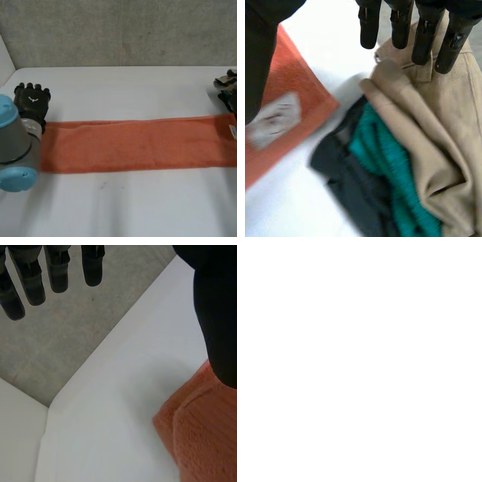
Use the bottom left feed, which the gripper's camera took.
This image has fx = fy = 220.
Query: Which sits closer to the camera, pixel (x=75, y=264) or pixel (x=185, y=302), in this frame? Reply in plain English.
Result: Pixel (x=185, y=302) sits closer.
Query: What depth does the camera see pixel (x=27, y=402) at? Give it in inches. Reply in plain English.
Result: About 24.5 in from the camera.
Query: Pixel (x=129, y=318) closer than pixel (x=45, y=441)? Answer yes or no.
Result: no
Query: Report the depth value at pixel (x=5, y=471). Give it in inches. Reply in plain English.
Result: I'd say 15.7 in.
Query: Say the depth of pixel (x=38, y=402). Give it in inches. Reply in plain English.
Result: About 26.0 in.
